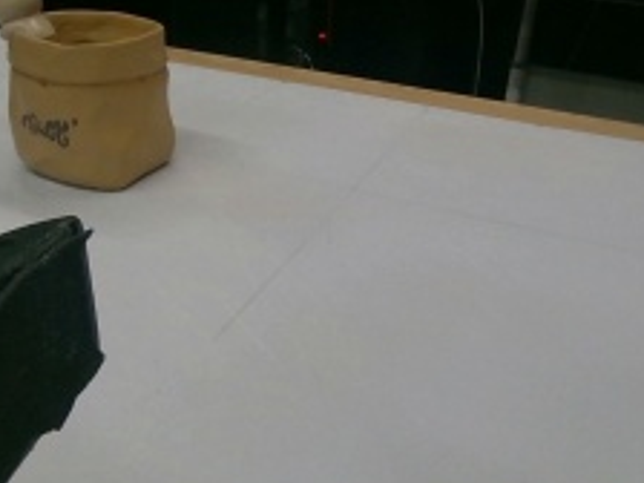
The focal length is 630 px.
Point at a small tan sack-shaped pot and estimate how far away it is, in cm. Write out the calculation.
Position in the image: (90, 127)
Endpoints: (10, 100), (165, 100)
Size in the image = 165 - 10 = 155 px
Real size ≈ 7.8 cm
Depth = focal length · real size / size in the image = 630 · 7.8 / 155 = 31.7 cm
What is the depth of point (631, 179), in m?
0.362
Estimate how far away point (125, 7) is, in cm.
148.1
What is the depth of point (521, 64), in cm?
164.8
